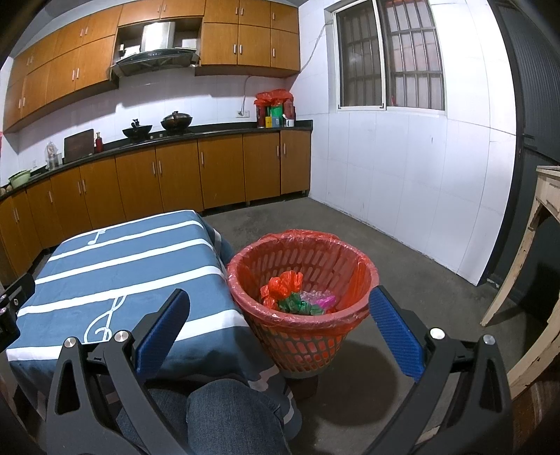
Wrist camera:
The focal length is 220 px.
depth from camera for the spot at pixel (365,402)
0.496 metres
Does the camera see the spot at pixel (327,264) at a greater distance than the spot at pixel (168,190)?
nope
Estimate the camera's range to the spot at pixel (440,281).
1.012 metres
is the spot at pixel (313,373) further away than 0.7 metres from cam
nope
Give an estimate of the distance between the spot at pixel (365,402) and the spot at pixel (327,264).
0.519 metres
